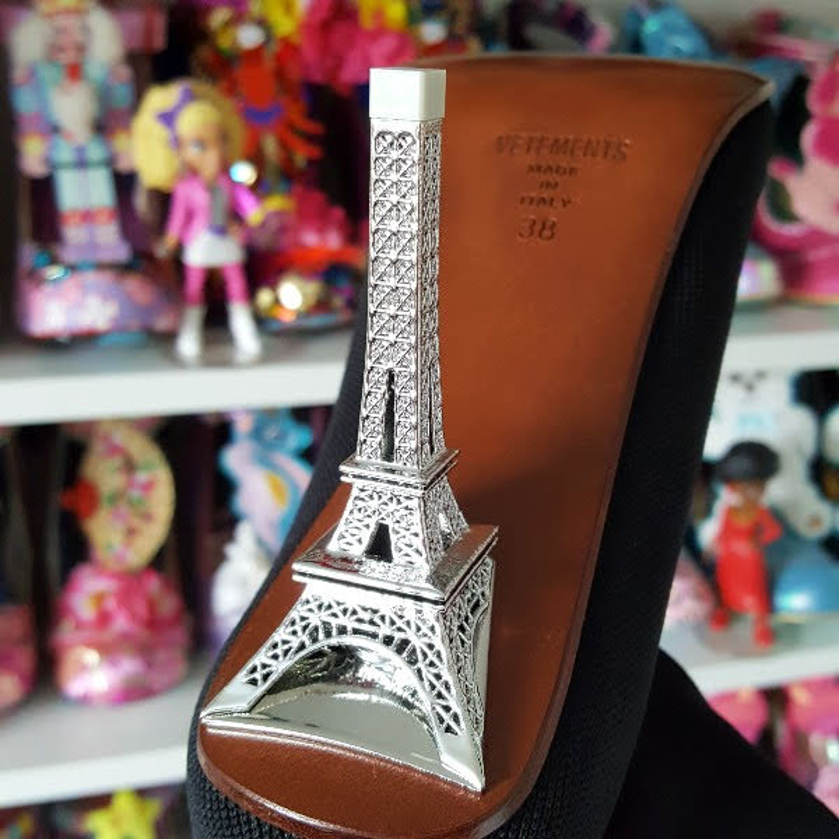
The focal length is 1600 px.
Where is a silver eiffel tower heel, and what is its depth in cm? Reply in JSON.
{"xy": [397, 512], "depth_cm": 25.1}
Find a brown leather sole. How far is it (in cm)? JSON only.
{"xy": [516, 403], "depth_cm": 27.8}
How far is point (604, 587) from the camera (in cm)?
26.2
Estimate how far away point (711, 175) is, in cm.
29.0
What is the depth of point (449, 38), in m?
0.404
